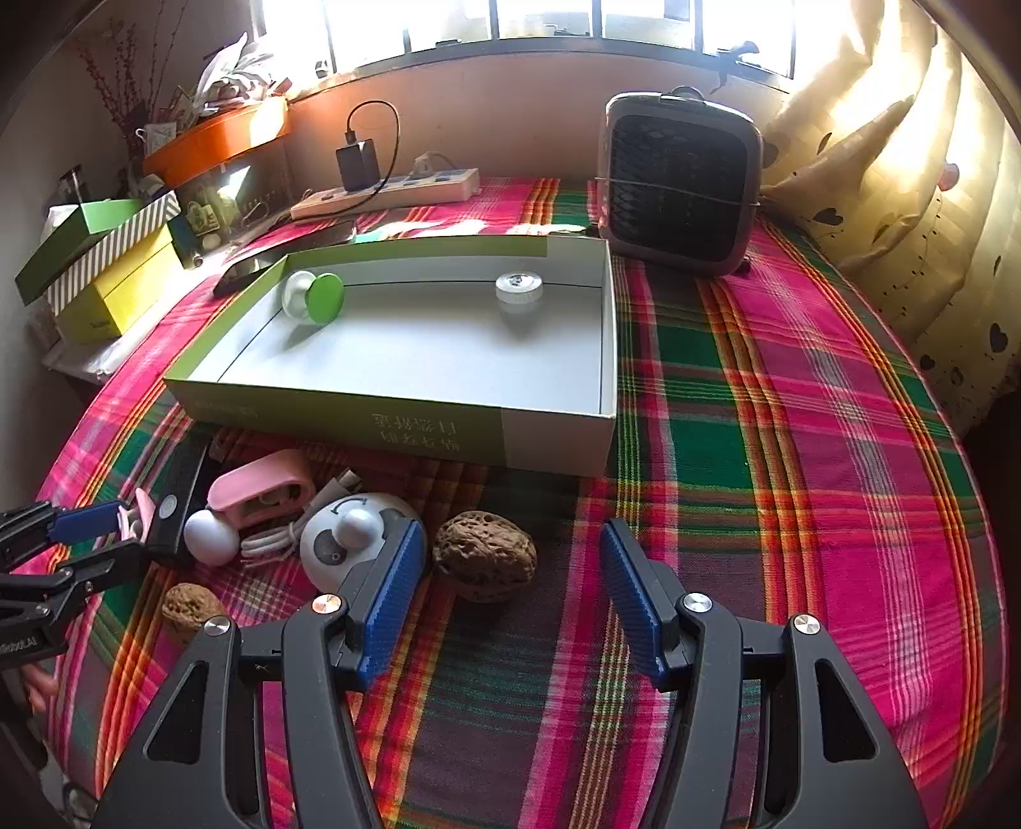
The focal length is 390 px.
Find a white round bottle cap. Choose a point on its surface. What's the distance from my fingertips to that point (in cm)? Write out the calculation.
Where the fingertips would meet: at (510, 536), depth: about 12.9 cm
White round bottle cap: at (515, 289), depth: about 20.9 cm
Forward = object depth - fingertip depth = 20.9 - 12.9 = 8.0 cm
Right of the fingertips: about 0.4 cm
Down from the fingertips: about -11.4 cm
Total distance = sqrt(forward^2 + right^2 + down^2) = sqrt(8.0^2 + 0.4^2 + (-11.4)^2) = 13.9 cm
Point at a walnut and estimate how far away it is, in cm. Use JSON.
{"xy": [487, 557], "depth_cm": 10.7}
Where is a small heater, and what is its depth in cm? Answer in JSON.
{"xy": [678, 159], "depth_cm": 19.7}
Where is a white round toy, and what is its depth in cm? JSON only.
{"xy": [349, 530], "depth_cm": 11.5}
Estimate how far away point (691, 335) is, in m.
0.210
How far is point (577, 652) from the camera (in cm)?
11.0
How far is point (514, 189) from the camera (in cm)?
42.3
